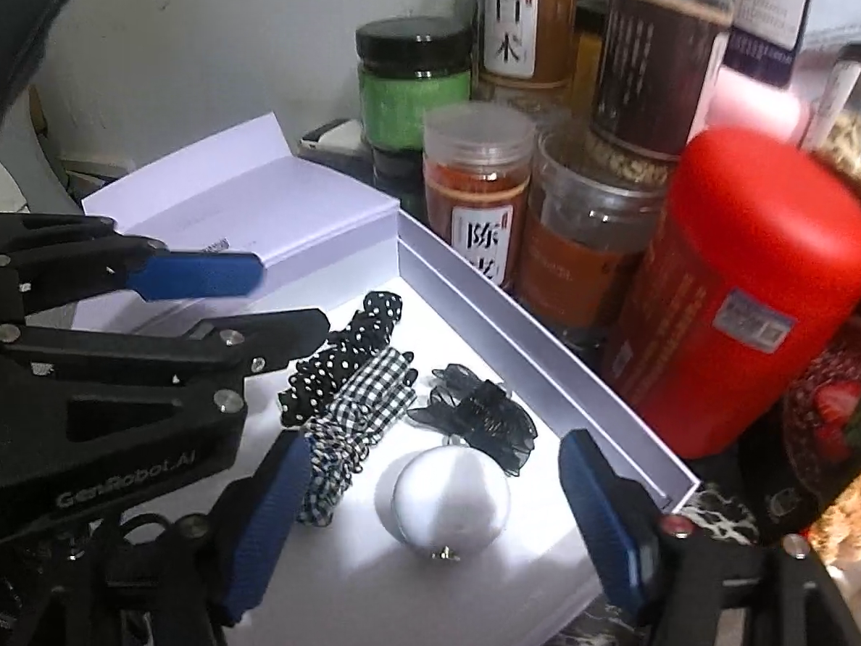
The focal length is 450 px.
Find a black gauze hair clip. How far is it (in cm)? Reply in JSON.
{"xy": [467, 407], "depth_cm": 20.9}
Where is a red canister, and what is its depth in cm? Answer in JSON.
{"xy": [761, 257], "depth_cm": 12.0}
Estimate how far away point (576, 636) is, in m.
0.158
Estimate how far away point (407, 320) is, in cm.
27.7
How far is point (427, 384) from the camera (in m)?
0.246
